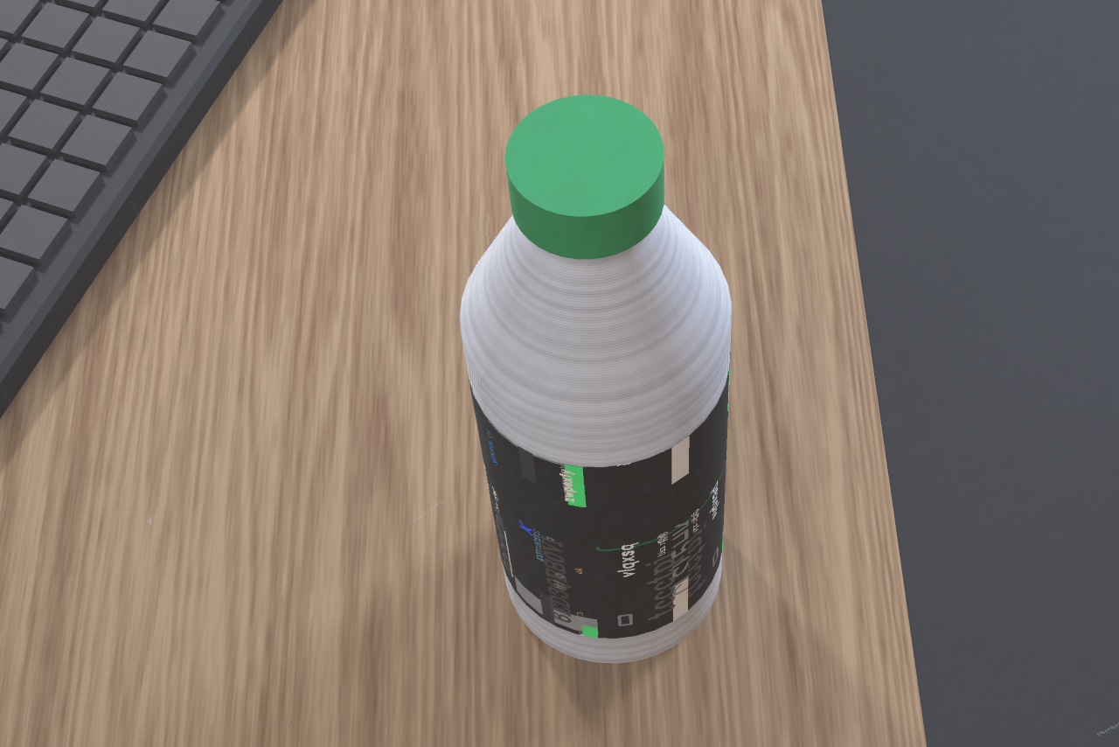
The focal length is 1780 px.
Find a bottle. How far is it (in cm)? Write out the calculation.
Position in the image: (601, 387)
Opposite edges: (469, 378), (729, 378)
Size in the image = 729 - 469 = 260 px
Actual size: about 5.5 cm
Distance from the camera = focal length * actual size / size in the image = 1780 * 5.5 / 260 = 37.7 cm
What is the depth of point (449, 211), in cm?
54.2
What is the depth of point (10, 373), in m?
0.51
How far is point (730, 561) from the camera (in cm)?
47.1
